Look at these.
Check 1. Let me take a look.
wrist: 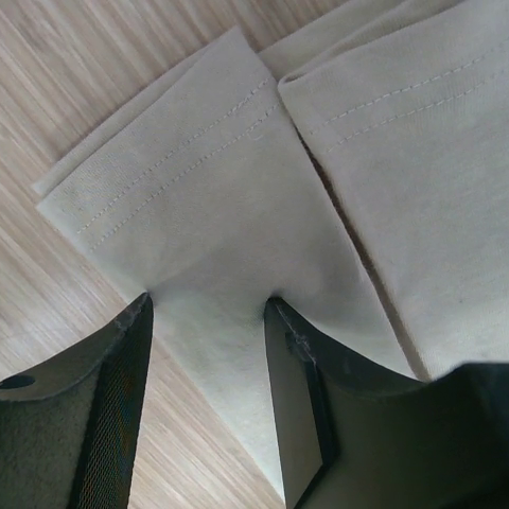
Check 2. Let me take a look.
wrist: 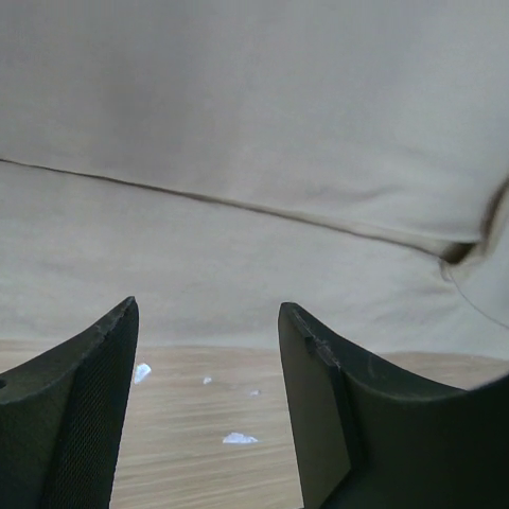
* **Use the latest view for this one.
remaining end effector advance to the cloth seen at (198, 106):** 3 in.
